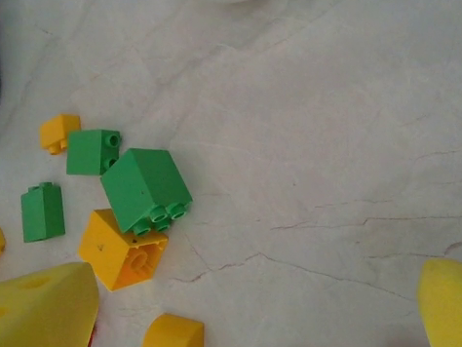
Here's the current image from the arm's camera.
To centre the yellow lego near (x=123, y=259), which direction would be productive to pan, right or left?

left

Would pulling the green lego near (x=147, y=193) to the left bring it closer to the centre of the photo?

no

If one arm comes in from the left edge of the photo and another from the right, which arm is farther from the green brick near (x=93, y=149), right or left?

right

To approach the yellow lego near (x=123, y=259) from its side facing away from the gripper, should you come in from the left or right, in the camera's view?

left

